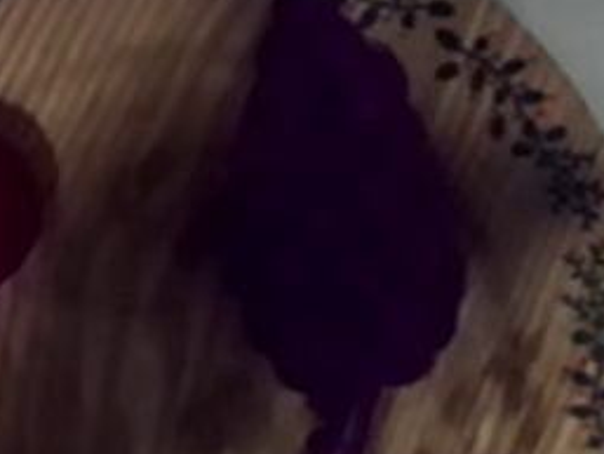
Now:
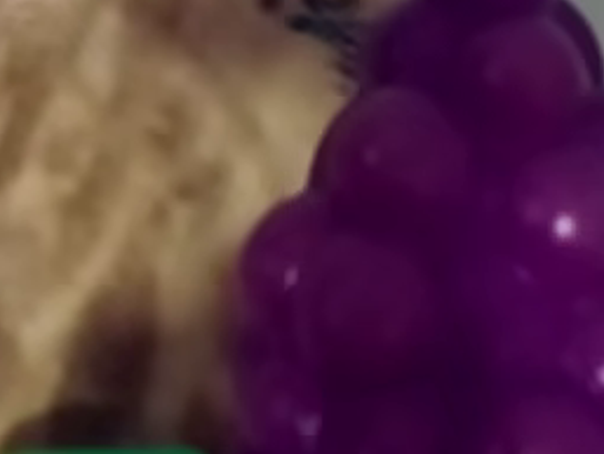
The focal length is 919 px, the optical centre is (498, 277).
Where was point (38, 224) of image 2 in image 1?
hidden
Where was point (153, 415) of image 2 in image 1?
out of view
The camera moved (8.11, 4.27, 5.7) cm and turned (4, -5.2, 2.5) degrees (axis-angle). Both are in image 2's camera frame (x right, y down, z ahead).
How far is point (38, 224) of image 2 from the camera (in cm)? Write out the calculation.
Same point in image 1: hidden, so can't triangulate
Depth ≈ 21.2 cm
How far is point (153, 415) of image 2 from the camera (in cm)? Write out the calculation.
Same point in image 1: out of view, so can't triangulate
Depth ≈ 22.1 cm
